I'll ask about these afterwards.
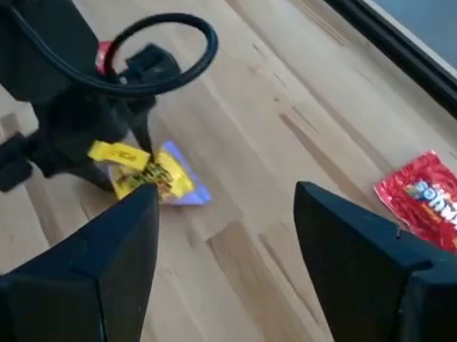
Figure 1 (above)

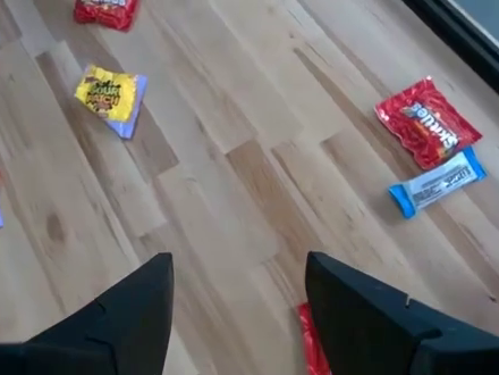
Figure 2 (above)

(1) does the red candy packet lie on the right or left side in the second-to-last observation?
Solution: right
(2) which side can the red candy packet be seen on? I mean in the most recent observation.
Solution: right
